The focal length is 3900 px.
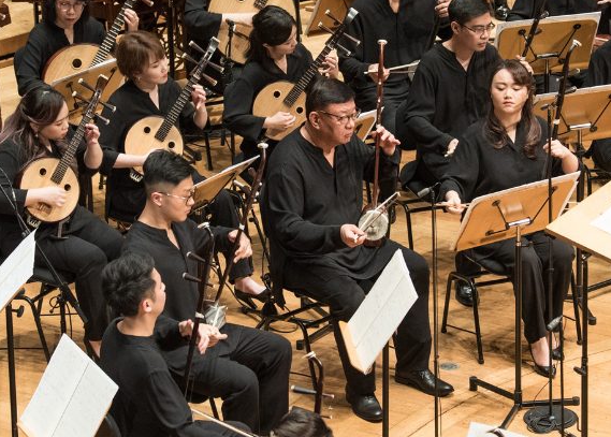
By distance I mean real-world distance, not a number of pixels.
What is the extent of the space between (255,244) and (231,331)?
365 centimetres

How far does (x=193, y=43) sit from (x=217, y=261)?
1798 millimetres

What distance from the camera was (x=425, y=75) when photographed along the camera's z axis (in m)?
16.9

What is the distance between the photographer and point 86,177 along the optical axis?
16.4 meters

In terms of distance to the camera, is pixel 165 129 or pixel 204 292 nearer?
pixel 204 292

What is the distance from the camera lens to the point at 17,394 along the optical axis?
15.4 m

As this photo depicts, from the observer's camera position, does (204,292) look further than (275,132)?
No

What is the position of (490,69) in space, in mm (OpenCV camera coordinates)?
(806, -652, 17004)

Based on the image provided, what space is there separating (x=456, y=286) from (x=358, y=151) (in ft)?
4.40

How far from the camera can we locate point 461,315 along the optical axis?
54.8 ft

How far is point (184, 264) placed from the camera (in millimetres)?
13913

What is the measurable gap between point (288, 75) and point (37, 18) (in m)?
2.93

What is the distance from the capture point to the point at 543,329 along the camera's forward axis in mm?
15281

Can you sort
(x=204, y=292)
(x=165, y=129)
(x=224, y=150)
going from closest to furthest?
(x=204, y=292) → (x=165, y=129) → (x=224, y=150)

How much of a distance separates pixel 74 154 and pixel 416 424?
5.52 feet

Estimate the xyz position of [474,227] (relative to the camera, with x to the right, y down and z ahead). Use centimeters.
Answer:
(59, 3, 1373)

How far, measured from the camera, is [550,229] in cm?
1283

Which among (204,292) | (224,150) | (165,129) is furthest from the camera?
(224,150)

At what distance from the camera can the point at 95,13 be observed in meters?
18.6

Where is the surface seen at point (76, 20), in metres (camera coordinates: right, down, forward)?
(-1.02, -0.88, 17.43)

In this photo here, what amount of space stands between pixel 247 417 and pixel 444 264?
149 inches

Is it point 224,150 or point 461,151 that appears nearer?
point 461,151

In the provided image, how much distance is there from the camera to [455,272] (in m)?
16.6
